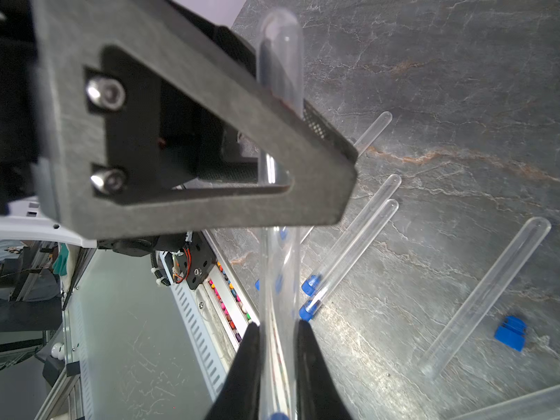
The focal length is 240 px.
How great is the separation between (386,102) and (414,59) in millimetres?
53

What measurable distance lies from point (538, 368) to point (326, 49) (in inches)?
15.47

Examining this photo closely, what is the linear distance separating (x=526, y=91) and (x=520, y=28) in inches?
2.51

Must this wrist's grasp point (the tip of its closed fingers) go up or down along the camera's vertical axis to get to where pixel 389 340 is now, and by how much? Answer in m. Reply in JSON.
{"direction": "down", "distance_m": 0.070}

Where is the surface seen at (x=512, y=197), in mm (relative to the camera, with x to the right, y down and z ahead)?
(199, -10, 206)

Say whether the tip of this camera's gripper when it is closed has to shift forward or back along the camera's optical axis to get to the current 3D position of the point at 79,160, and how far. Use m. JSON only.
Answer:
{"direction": "back", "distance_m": 0.040}

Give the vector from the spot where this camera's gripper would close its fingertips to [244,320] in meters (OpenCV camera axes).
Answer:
(-0.049, 0.097, 0.241)

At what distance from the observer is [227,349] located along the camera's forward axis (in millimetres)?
340

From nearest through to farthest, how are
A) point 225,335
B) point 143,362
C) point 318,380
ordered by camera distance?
point 318,380 < point 225,335 < point 143,362

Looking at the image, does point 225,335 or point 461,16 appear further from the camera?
point 225,335

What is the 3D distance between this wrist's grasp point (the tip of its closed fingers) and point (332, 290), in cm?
19.0

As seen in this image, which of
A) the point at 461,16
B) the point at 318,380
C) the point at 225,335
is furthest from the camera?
the point at 225,335

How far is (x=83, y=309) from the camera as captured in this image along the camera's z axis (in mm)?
630

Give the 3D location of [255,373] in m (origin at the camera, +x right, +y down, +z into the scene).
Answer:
(-0.008, 0.046, 0.073)

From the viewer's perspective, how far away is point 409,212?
24.6 cm

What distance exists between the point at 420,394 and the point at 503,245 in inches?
5.52

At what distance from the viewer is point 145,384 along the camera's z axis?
1.386 feet

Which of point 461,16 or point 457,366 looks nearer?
point 457,366

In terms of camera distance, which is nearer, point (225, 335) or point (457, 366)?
point (457, 366)

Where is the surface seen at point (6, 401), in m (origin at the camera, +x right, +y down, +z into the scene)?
(-0.883, 0.575, 0.753)

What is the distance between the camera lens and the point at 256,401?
6.8 centimetres

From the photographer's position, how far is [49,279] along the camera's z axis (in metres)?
0.984

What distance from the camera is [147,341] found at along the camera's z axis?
0.445 m

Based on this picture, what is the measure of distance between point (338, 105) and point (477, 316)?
25.8 cm

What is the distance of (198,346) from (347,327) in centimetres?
24.4

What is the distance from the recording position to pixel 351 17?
13.17 inches

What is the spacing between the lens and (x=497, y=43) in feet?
0.763
